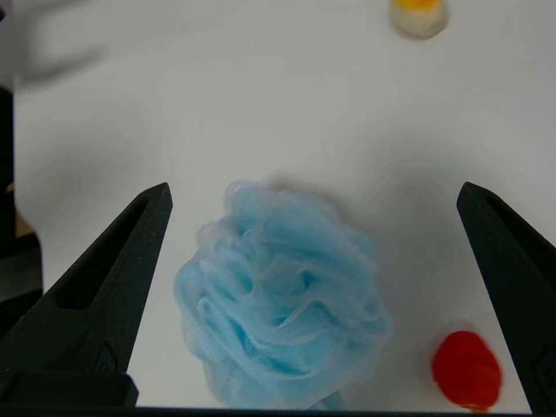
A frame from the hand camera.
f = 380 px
The distance between the lens and the surface at (299, 370) is 21.0cm.
Comparing the surface at (258, 293) with the surface at (373, 98), the nearer to the camera is the surface at (258, 293).
From the viewpoint of this photo, the pouf at (278, 301) is 21.3cm away.
Measured from the camera, the surface at (351, 103) is 38.2cm away.
